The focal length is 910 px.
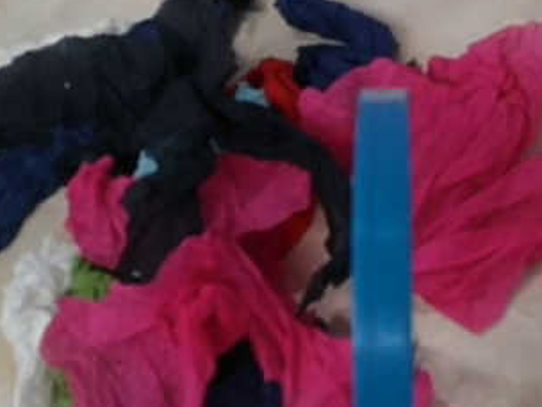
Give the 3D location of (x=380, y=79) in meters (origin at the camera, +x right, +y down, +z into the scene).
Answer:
(0.034, -0.039, 0.282)

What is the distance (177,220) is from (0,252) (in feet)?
0.379

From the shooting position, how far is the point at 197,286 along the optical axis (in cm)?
24.8

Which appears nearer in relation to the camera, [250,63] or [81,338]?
[81,338]

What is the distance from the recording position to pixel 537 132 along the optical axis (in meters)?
0.276

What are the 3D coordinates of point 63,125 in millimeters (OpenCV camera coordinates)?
(-81, -30, 352)

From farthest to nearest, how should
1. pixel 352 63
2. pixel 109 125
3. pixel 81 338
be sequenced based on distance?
pixel 109 125 → pixel 352 63 → pixel 81 338

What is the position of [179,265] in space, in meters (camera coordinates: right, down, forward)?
(-0.025, 0.017, 0.247)

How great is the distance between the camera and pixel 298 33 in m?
0.353

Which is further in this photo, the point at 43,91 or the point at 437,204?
the point at 43,91

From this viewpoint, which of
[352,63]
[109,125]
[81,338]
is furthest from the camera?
[109,125]

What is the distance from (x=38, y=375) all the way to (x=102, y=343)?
4.5 centimetres

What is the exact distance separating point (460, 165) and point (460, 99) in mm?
21

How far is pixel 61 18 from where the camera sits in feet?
1.356

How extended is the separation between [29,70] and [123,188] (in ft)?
0.369

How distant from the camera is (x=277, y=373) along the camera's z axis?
0.256 metres

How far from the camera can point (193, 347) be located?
9.55 inches

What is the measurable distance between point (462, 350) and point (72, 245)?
0.144 meters

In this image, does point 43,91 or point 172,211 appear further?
point 43,91

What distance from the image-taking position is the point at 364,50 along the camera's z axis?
0.319 meters

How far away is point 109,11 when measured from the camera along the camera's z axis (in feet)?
1.326

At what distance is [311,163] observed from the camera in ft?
0.883
